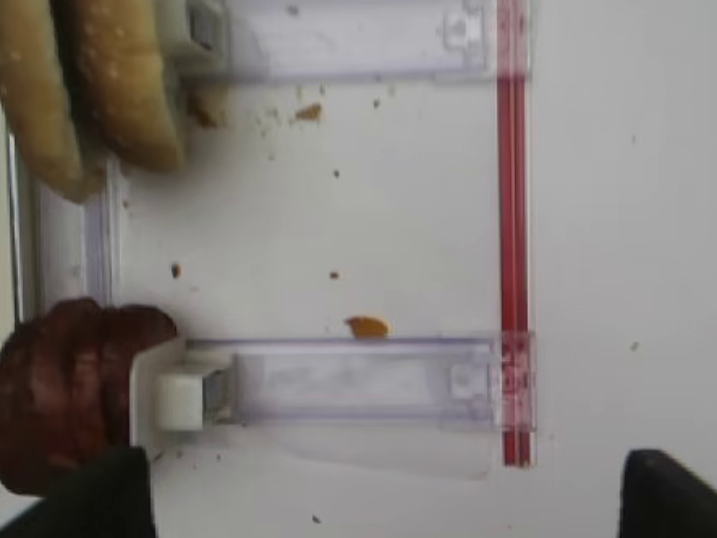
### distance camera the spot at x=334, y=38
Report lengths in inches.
12.1 inches

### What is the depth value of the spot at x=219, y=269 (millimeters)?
315 millimeters

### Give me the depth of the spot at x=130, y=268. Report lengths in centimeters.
32.0 centimeters

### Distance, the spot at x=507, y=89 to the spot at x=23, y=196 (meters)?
0.190 meters

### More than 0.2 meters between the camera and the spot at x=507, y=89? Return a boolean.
true

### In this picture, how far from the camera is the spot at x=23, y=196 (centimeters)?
31.3 centimeters

